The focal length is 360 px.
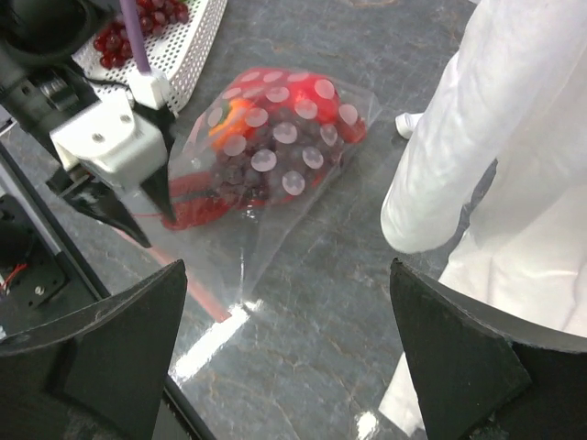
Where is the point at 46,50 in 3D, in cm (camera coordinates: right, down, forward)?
(-16.1, -11.2, 23.3)

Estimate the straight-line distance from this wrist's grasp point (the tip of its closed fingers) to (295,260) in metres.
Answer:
0.308

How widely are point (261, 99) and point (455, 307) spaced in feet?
1.276

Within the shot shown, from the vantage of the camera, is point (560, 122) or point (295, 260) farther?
point (295, 260)

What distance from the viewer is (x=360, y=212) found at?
0.467 meters

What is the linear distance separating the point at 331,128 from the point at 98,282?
372mm

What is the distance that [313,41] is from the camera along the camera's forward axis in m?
0.586

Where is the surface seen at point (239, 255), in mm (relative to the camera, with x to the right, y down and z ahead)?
(-68, 45, 469)

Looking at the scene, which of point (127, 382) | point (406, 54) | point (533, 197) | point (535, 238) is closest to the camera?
point (127, 382)

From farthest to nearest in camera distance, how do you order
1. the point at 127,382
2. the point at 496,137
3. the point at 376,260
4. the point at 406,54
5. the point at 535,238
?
the point at 406,54 → the point at 376,260 → the point at 535,238 → the point at 496,137 → the point at 127,382

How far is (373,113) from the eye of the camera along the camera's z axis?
51.9 cm

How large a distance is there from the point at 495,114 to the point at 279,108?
1.046 ft

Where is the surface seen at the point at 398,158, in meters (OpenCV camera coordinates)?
(0.145, -0.085, 0.487)

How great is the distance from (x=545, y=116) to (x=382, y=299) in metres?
0.278

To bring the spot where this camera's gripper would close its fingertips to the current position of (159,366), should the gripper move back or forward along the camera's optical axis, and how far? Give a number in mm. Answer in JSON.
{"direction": "back", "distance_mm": 32}

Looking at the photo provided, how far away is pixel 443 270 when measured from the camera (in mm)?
425

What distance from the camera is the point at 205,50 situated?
22.83 inches

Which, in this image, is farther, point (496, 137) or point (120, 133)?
point (120, 133)

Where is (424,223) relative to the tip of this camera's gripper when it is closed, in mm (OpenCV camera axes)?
(81, -19, 65)

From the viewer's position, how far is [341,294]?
1.416ft

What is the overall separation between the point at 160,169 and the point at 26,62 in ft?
0.372

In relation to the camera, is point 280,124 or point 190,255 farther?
point 190,255

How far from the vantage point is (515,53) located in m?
0.119

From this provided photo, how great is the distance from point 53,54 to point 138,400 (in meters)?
0.240

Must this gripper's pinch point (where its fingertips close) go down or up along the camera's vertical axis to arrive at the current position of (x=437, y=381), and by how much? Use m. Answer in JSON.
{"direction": "down", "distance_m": 0.025}

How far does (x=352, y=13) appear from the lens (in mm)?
596

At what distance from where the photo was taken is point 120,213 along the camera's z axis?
0.297m
